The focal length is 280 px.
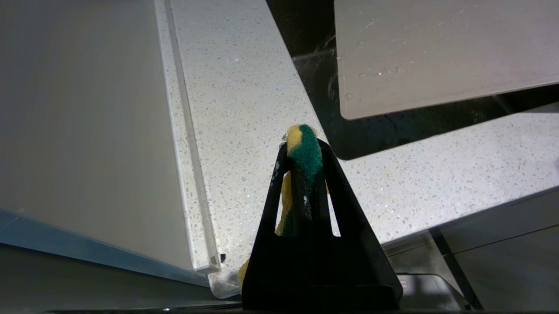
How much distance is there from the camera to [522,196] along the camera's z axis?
30.9 cm

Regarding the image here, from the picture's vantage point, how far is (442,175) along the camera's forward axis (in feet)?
1.059

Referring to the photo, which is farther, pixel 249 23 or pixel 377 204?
pixel 249 23

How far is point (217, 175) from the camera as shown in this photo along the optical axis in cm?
33.0

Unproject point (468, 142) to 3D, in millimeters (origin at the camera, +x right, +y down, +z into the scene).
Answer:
(229, -23, 341)

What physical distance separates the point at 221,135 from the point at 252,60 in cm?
13.5

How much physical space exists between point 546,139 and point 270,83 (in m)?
0.348

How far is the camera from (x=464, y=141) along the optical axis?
34.2 centimetres

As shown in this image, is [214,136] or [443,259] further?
[443,259]

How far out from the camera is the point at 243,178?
1.075ft

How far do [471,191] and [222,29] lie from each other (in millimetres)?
413

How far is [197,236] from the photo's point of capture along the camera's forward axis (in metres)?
0.279

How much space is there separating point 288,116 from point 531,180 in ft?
0.948

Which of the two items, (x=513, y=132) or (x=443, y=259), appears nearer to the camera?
(x=513, y=132)

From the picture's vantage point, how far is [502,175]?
1.053 feet

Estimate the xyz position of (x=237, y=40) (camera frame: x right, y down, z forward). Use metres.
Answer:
(-0.065, -0.187, 0.436)

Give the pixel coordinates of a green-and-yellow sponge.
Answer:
(305, 150)

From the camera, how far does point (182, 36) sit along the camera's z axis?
0.442 metres
